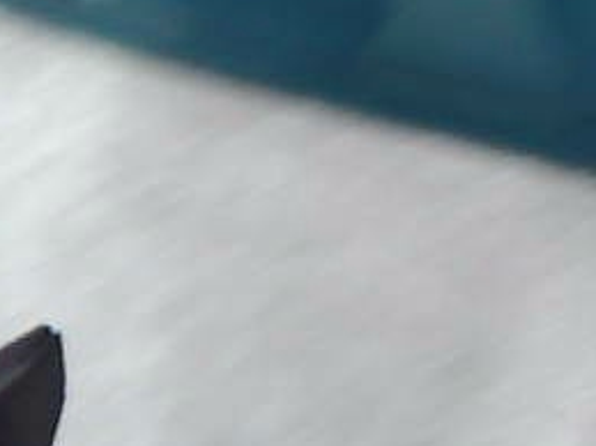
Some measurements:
Query: I need the actual distance from the spot at pixel column 67, row 139 to the spot at pixel column 97, row 102, not the on-screen one. (Unit: inches)
Result: It comes to 0.6 in.
Query: Give the depth of the spot at pixel column 21, row 3 relative to the camera. (Unit: inches)
Result: The camera is 14.1 in from the spot at pixel column 21, row 3.
Query: Need depth of the spot at pixel column 254, row 155 from the camera. (Unit: inches)
Result: Estimated at 11.6 in.
Query: Checking: how far is the spot at pixel column 525, row 339 from the spot at pixel column 178, row 196? (Unit: inches)
Result: Around 4.4 in, point to point.
Query: Based on this photo, what's the distance between the spot at pixel column 21, row 3 and the spot at pixel column 146, row 70? (Unit: inches)
Result: It's about 2.5 in.
Query: i need the depth for the spot at pixel column 178, row 196
(Unit: inches)
Result: About 12.0 in from the camera.
